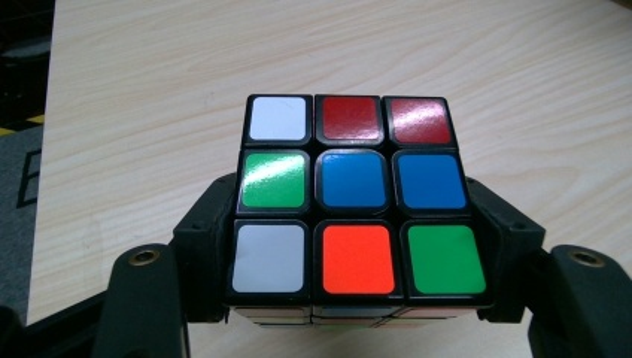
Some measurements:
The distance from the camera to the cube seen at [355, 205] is 0.07 metres.
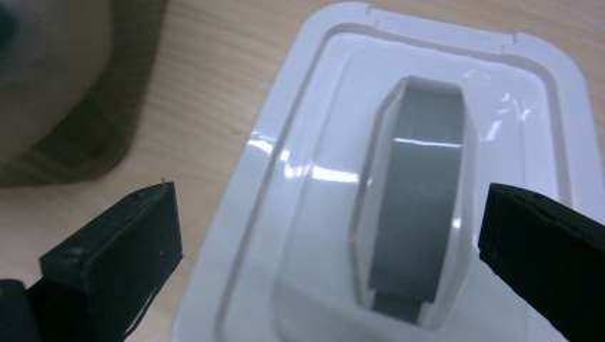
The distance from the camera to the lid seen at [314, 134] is 0.17 metres.
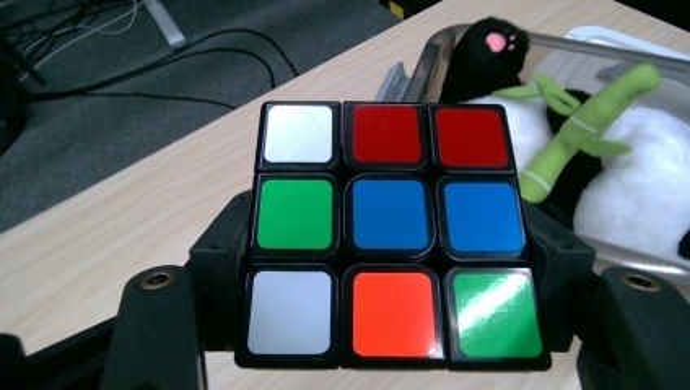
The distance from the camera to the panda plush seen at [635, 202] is 0.20 metres.
